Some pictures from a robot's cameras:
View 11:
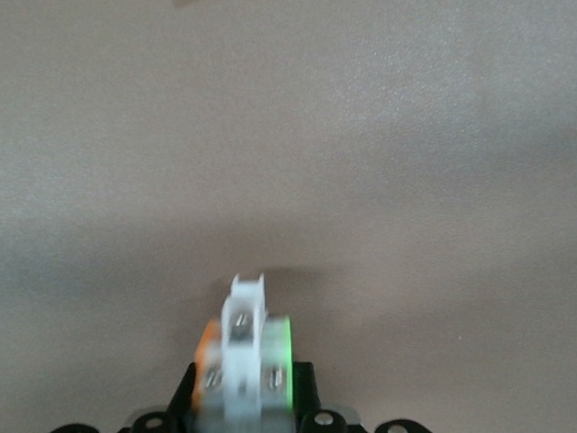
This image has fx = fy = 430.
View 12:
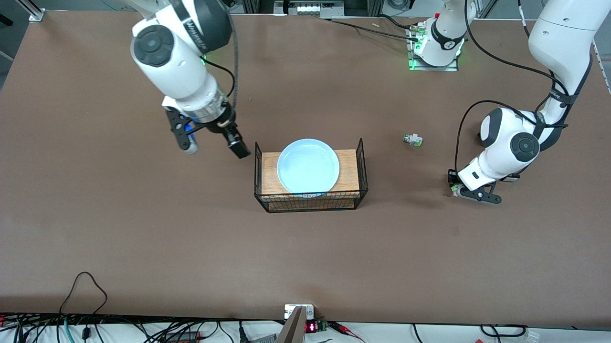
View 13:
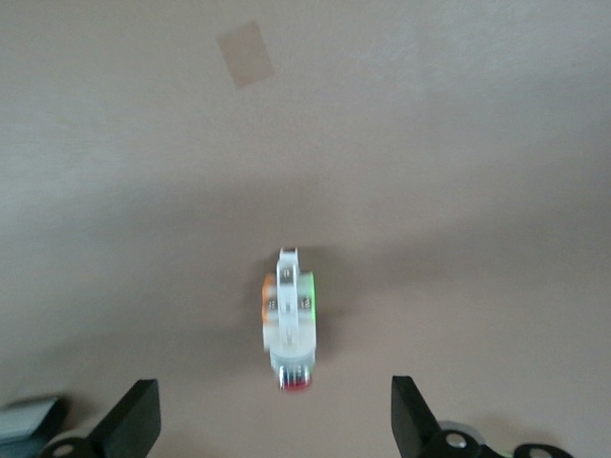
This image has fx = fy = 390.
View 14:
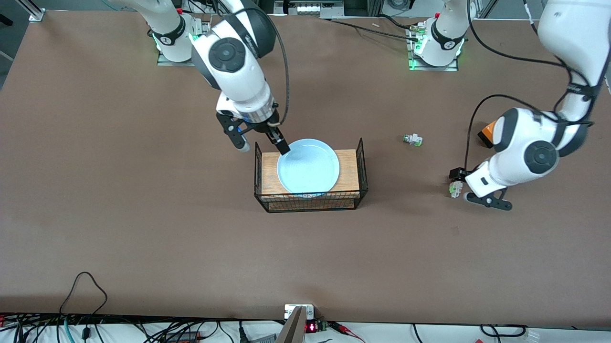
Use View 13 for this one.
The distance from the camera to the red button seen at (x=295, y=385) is 233 millimeters.
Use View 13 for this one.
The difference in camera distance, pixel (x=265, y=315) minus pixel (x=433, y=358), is -42 millimeters.
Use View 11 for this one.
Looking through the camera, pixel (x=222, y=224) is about 159 millimeters away.
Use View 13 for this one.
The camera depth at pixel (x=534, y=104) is 223 millimeters.
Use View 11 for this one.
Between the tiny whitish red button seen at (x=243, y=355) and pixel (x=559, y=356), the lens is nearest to the tiny whitish red button seen at (x=243, y=355).
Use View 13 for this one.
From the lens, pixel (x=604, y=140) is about 228 millimeters away.
